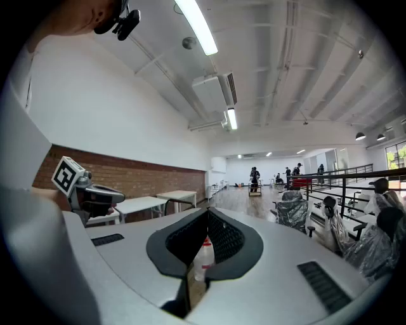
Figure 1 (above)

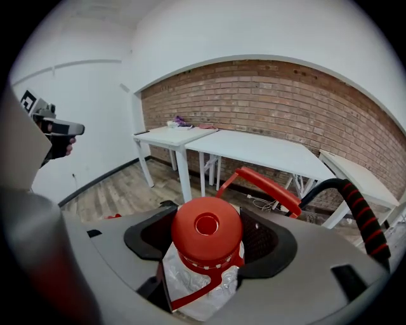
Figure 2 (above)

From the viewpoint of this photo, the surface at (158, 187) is 1.24 m away.
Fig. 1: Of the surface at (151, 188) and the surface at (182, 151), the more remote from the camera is the surface at (182, 151).
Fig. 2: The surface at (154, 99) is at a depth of 1.27 m.
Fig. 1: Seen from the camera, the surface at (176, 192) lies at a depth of 2.25 m.
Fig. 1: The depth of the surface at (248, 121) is 3.69 m.
